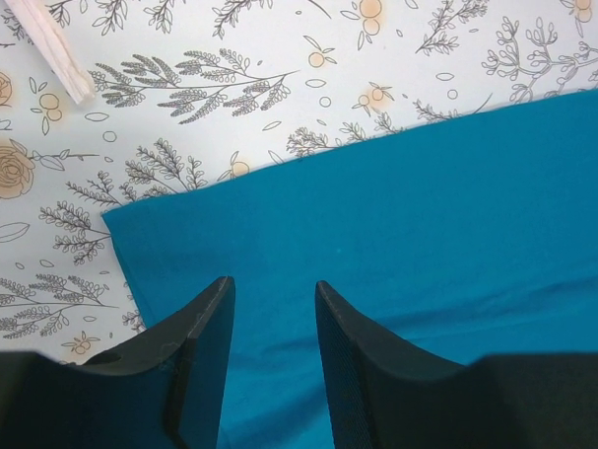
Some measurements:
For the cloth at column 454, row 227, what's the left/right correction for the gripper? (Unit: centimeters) 11.4 centimeters right or so.
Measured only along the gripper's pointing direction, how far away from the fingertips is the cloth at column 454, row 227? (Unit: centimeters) Something like 8.0 centimeters.
